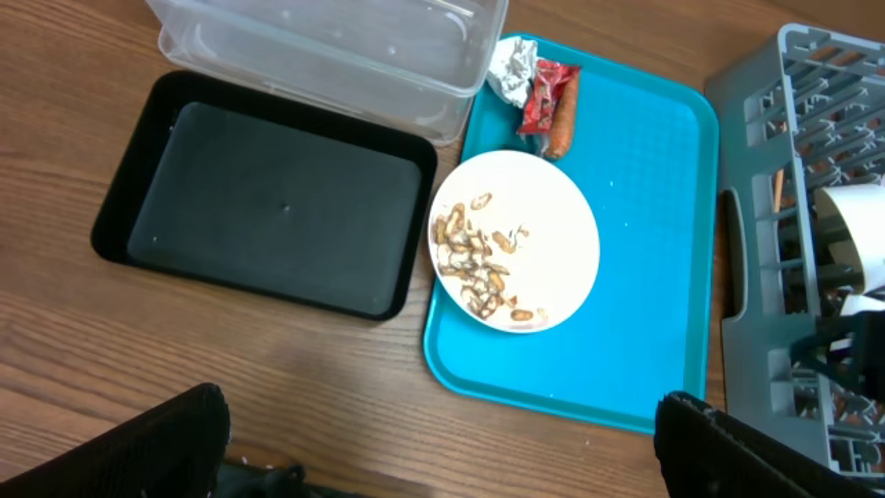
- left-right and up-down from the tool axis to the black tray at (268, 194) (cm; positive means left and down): (17.2, 7.2)
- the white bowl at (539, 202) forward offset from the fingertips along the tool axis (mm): 380
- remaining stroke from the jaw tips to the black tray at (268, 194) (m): 0.349
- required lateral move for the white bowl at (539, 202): right
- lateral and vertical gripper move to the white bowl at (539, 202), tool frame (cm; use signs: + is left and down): (-10.1, 9.2)
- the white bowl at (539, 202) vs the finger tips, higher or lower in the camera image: higher
